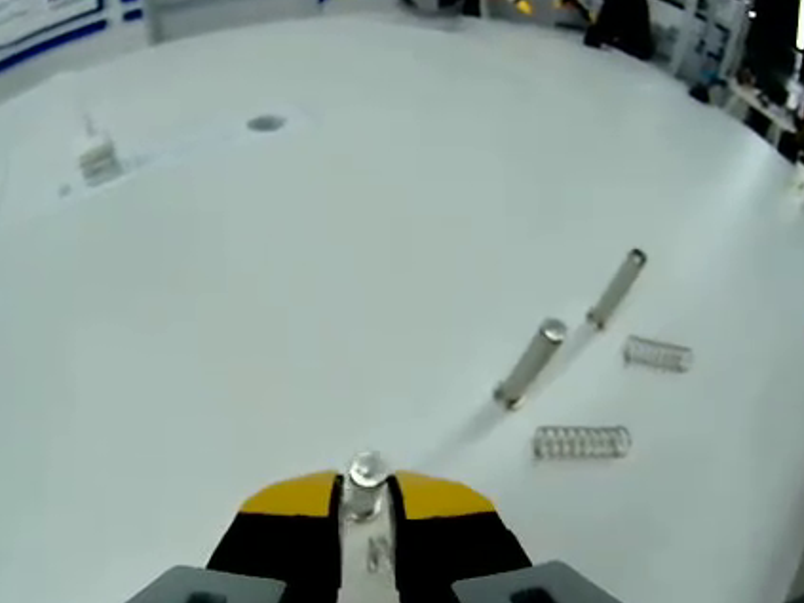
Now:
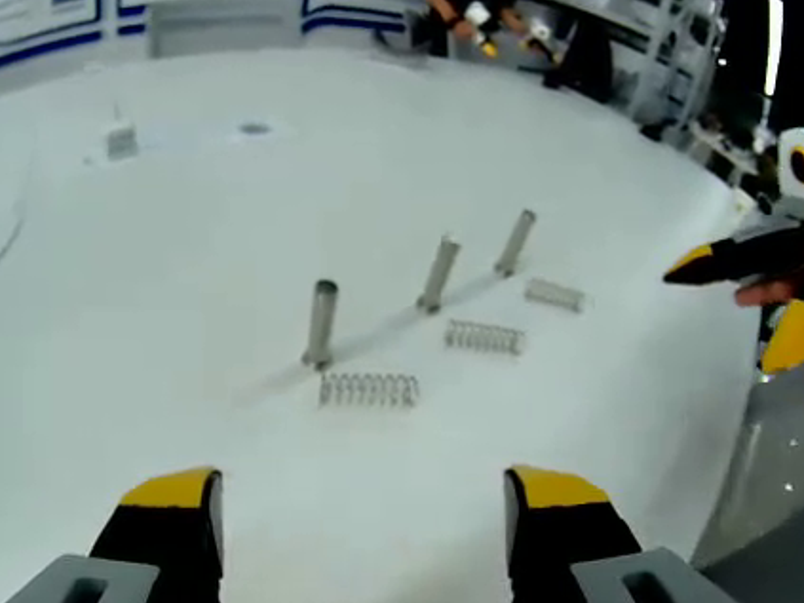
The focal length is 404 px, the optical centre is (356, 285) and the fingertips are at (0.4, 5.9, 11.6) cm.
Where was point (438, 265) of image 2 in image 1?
[530, 356]
